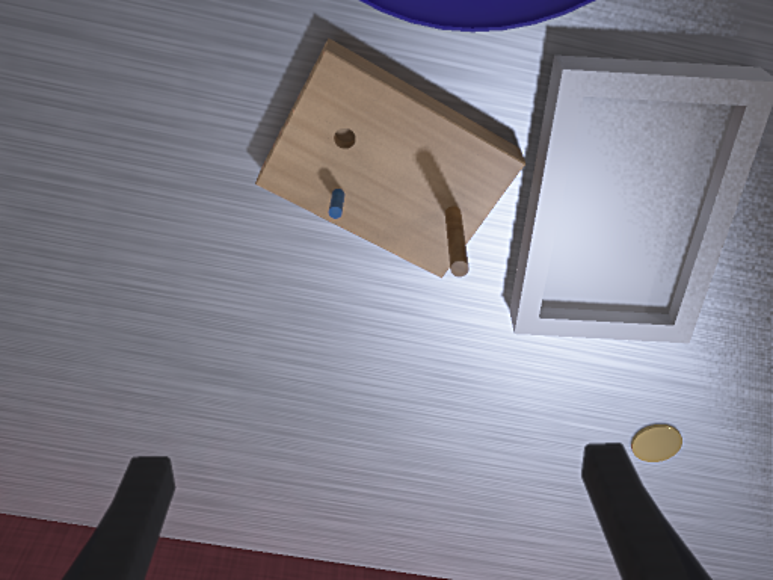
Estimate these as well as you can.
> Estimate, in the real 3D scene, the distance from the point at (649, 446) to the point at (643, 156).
Approx. 155 mm
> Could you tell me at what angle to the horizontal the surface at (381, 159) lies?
Approx. 0 deg
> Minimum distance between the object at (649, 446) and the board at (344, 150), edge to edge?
Approx. 135 mm
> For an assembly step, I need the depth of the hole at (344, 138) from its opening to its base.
Approx. 6 mm
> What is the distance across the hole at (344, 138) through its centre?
Approx. 8 mm
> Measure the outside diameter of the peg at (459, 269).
Approx. 6 mm
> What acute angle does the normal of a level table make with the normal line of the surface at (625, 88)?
Approx. 0 deg
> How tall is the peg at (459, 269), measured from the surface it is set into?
Approx. 39 mm
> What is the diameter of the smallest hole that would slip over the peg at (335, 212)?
Approx. 5 mm
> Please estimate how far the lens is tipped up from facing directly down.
Approx. 33 deg
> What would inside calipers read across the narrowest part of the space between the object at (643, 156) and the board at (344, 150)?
Approx. 6 mm
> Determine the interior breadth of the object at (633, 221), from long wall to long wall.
Approx. 55 mm
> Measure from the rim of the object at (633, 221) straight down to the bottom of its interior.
Approx. 8 mm
